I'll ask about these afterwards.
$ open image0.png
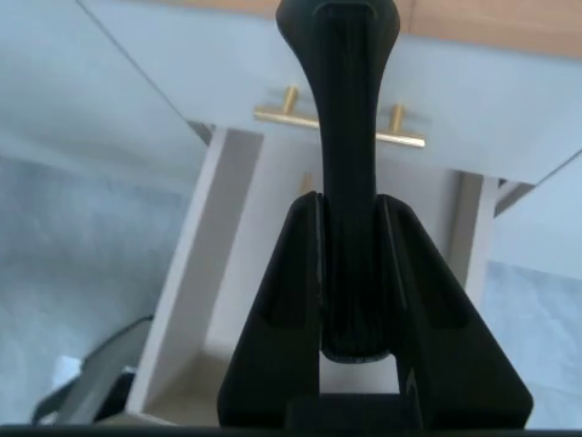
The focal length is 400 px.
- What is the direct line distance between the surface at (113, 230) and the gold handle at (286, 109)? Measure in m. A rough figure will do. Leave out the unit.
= 0.94
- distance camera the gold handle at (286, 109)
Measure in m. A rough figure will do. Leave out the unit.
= 0.38
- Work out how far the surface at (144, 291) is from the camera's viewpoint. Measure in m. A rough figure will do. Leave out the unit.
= 1.10
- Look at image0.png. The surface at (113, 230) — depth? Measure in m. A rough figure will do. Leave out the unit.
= 1.16
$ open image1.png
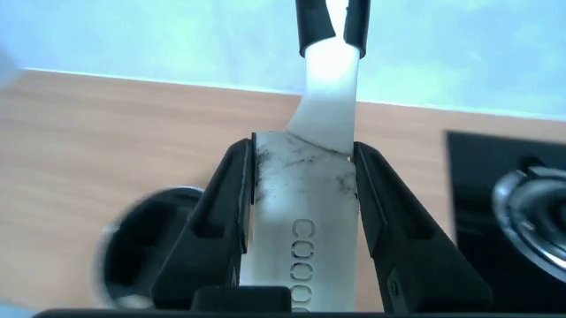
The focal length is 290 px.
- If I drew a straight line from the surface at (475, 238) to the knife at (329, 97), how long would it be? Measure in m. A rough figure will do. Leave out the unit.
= 0.52
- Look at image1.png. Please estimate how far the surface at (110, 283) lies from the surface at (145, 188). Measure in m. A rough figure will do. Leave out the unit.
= 0.38
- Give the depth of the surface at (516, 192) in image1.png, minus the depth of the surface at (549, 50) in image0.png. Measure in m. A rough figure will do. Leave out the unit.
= 0.32
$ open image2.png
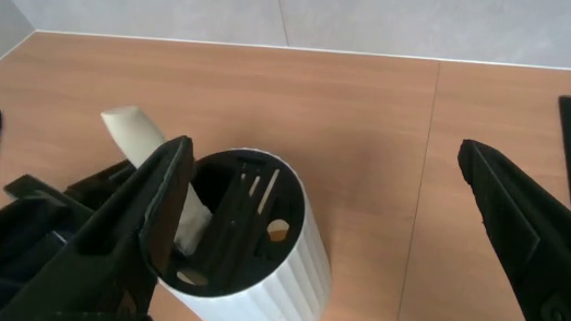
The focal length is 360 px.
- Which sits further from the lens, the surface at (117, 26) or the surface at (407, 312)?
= surface at (117, 26)
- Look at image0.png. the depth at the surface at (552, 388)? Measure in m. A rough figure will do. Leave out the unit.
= 0.85
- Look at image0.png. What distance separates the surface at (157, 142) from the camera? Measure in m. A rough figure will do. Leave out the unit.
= 0.62
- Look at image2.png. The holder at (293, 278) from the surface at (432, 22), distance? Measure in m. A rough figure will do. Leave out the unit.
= 0.56
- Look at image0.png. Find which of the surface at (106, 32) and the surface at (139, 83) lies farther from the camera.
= surface at (139, 83)
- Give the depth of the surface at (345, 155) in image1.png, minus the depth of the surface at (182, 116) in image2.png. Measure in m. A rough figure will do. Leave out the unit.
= -0.64
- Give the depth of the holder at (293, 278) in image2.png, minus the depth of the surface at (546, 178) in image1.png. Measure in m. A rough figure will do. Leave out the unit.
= -0.23
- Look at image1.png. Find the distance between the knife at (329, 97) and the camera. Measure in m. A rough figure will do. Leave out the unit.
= 0.13
